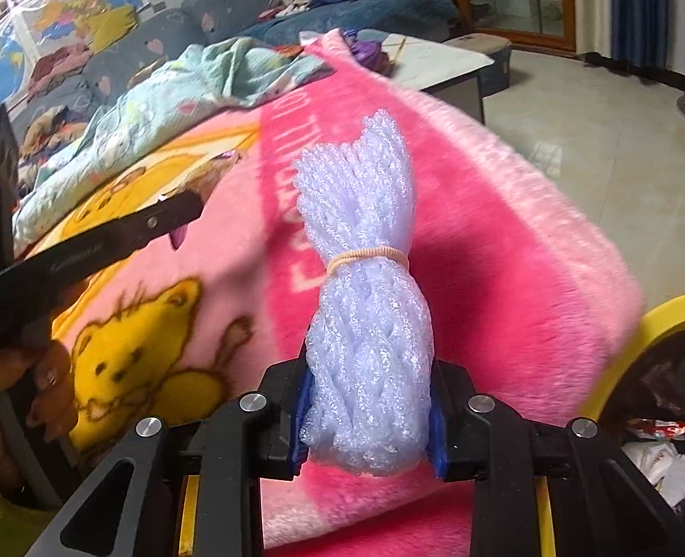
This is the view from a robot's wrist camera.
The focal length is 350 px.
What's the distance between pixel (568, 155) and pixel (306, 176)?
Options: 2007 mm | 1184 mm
1184 mm
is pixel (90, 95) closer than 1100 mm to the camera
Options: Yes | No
No
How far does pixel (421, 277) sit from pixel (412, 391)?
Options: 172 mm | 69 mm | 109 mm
109 mm
